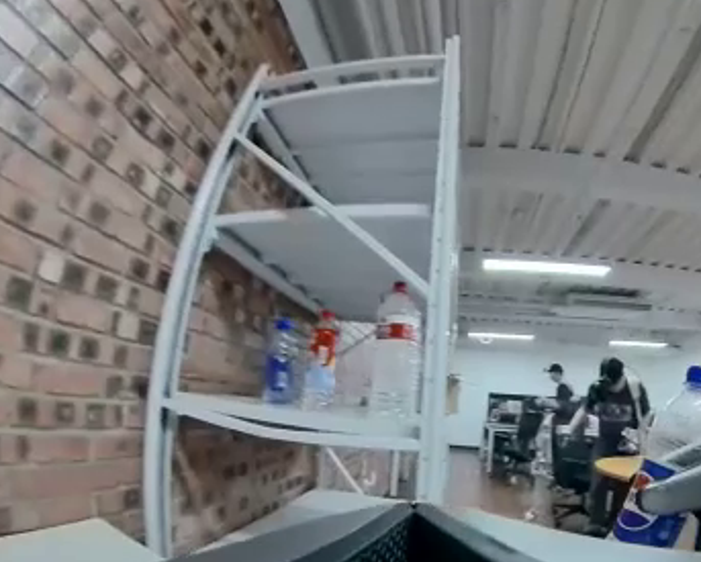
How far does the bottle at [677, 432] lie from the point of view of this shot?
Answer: Around 0.137 m.
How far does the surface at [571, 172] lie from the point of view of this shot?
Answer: Around 1.859 m.
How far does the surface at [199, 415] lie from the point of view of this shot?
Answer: Around 0.541 m.
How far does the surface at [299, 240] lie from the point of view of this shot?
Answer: Around 0.792 m.
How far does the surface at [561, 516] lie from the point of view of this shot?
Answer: Around 1.753 m.
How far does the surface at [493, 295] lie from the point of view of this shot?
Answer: Around 4.377 m.
